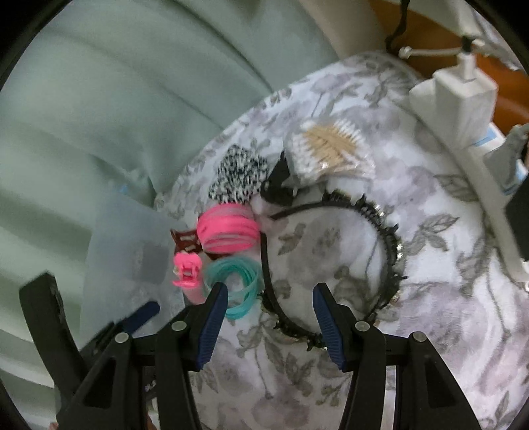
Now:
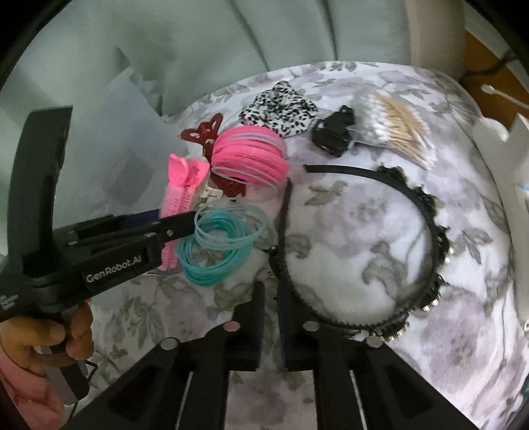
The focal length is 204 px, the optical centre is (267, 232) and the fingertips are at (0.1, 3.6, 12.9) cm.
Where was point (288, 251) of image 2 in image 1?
[277, 296]
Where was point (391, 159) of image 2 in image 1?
[337, 184]
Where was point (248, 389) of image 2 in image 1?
[278, 402]
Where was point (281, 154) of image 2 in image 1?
[249, 218]
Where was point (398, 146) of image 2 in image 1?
[337, 171]
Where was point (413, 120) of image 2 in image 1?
[340, 139]
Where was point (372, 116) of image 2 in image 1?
[298, 162]
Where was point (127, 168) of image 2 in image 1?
[145, 254]
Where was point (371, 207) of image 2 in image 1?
[327, 239]
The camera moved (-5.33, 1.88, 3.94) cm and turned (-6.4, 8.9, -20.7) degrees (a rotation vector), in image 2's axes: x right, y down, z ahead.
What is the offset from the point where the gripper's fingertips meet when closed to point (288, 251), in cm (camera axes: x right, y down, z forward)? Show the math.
Same point in image 1: (277, 296)
Lens distortion: small
Corrected for the turn = (277, 296) rotated by (6.4, -8.9, 20.7) degrees = (227, 267)
Disparity in x = 227 - 288 = -61 px
Pixels from centre = 227 - 267 = -40 px
Depth = (focal length × move right - pixels from centre × move ahead) / disparity = (204 × (-5.33) - (-40) × 3.94) / (-61) = (-1087.32 - (-157.6)) / (-61) = -929.72 / (-61) = 15.2 cm
Right of the camera = (x - centre x) × depth / focal length = (288 - 267) × 15.2 / 204 = 1.6 cm
Down from the camera = (y - centre y) × depth / focal length = (251 - 232) × 15.2 / 204 = 1.4 cm
Offset = (right, down, depth) - fingertips = (1.6, 1.4, 15.2) - (0.1, 3.6, 12.9) = (1.5, -2.2, 2.3) cm
Between the fingers? no
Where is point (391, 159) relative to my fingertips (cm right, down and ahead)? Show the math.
Same point in image 1: (337, 184)
Lens distortion: too large to triangulate
Estimated depth ≈ 14.2 cm
Right of the camera ≈ 10.5 cm
Down from the camera ≈ -6.2 cm
Offset = (right, down, depth) - fingertips = (10.5, -6.2, 14.2) - (0.1, 3.6, 12.9) = (10.4, -9.8, 1.3) cm
Between the fingers? no
